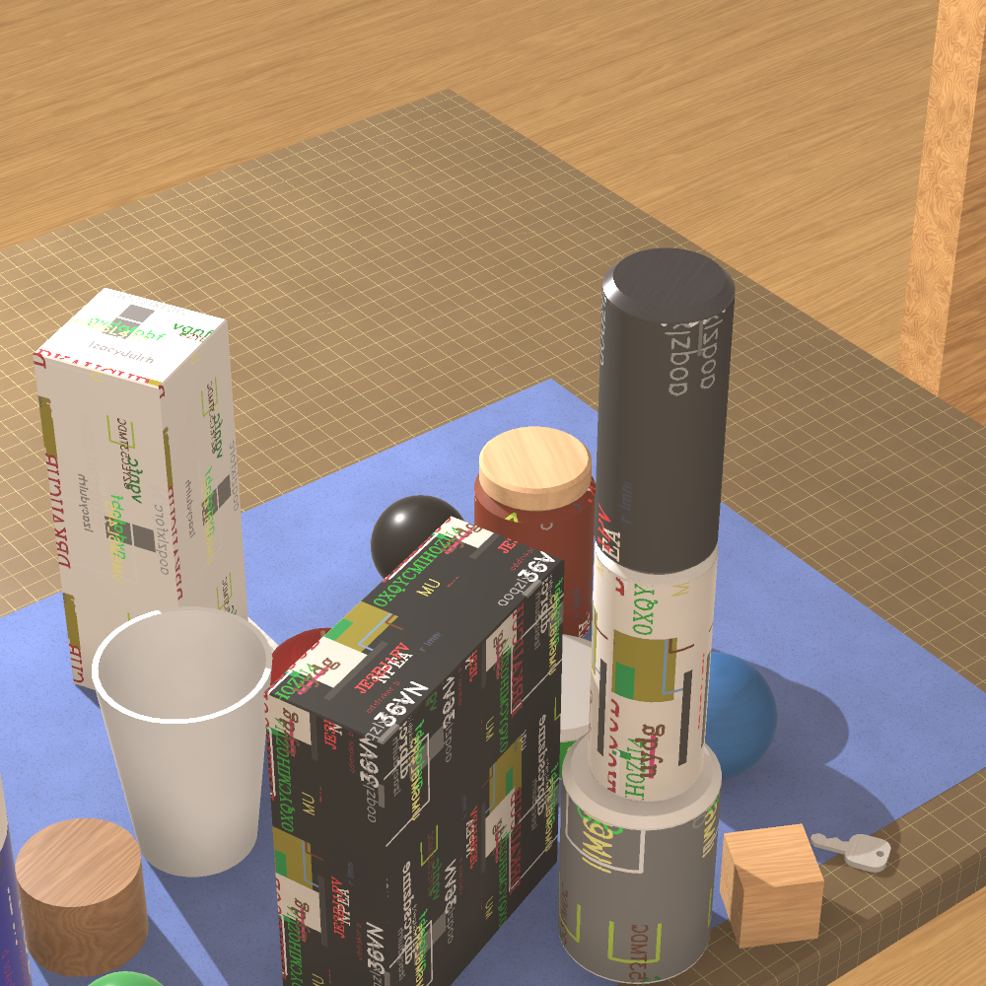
- Camera-to-cylinder at (x=82, y=896) range? Reply in plain English.
- I'd say 1.22 m.
- Camera-to-can at (x=650, y=677) range? Reply in plain English.
- I'd say 1.13 m.
- Camera-to-point (x=77, y=344) range? Reply in plain English.
- I'd say 1.29 m.
